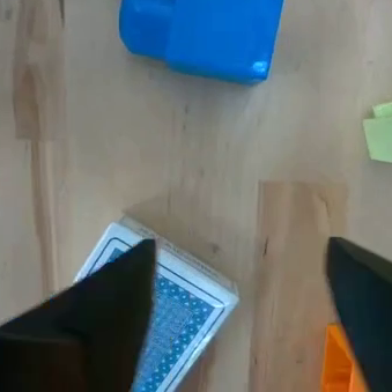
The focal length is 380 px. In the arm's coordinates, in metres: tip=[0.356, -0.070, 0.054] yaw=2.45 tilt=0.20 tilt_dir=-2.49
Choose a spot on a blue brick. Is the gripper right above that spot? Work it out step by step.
Blue brick: pixel (205, 28)
Spot straight below the gripper: (225, 207)
Gap right in the image ~ -0.010 m
Gap up in the image ~ 0.071 m
Image right, in the arm's axes = (cos(yaw), sin(yaw)) = (cos(2.45), sin(2.45)) = (-0.770, 0.638)
Image up, in the arm's axes = (-sin(yaw), cos(yaw)) = (-0.638, -0.770)
Move = gap right * image right + gap up * image up = -0.010 * (-0.770, 0.638) + 0.071 * (-0.638, -0.770) = (-0.038, -0.061) m
New position = tip + move = (0.356, -0.070) + (-0.038, -0.061) = (0.318, -0.131) m
Length of the move = sqrt((-0.038)**2 + (-0.061)**2) = 0.072 m
Lined up (within 0.02 m)? 0.072 >= 0.02, so no
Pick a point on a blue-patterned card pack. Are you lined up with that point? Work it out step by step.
Blue-patterned card pack: pixel (178, 311)
Spot straight below the gripper: (225, 207)
Gap right in the image ~ -0.022 m
Gap up in the image ~ -0.040 m
Image right, in the arm's axes = (cos(yaw), sin(yaw)) = (cos(2.45), sin(2.45)) = (-0.770, 0.638)
Image up, in the arm's axes = (-sin(yaw), cos(yaw)) = (-0.638, -0.770)
Move = gap right * image right + gap up * image up = -0.022 * (-0.770, 0.638) + (-0.040) * (-0.638, -0.770) = (0.042, 0.017) m
New position = tip + move = (0.356, -0.070) + (0.042, 0.017) = (0.398, -0.053) m
Length of the move = sqrt(0.042**2 + 0.017**2) = 0.045 m
Lined up (within 0.02 m)? 0.045 >= 0.02, so no
